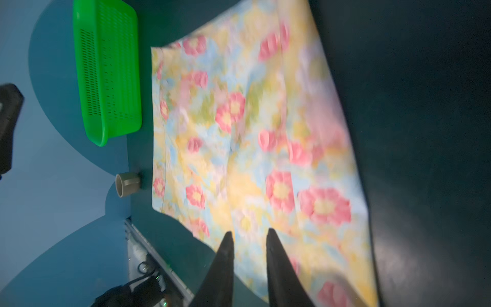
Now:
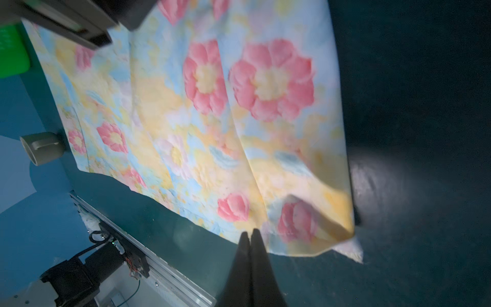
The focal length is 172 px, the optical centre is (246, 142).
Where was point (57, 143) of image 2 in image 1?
[138, 182]
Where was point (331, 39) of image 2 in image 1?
[363, 194]
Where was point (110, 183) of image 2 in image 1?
[174, 225]
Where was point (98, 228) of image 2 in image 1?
[145, 259]
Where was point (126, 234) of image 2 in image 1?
[170, 272]
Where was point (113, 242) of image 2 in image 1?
[157, 277]
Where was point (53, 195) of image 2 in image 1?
[114, 220]
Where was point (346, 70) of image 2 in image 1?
[372, 208]
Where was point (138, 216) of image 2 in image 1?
[190, 258]
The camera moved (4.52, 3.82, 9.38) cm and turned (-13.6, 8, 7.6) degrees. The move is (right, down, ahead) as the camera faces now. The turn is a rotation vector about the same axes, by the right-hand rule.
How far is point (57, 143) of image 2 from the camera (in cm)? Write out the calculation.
Same point in image 1: (138, 182)
Lens distortion: small
With the camera's turn undone = (138, 182) rotated by (13.6, -8, -7.6) degrees = (110, 159)
Shift in x = 110 - 57 = 53 px
Pixels from centre = 110 - 246 = -136 px
Depth = (focal length * move right - pixels from centre * move ahead) / shift = (172 * 4.52 - (-136) * 9.38) / 53 = (777.44 - (-1275.68)) / 53 = 2053.12 / 53 = 38.7 cm
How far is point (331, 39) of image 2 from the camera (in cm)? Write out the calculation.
Same point in image 1: (363, 194)
Lens distortion: small, but non-square pixels can throw off triangulation
Depth by eye ~ 8.2 cm
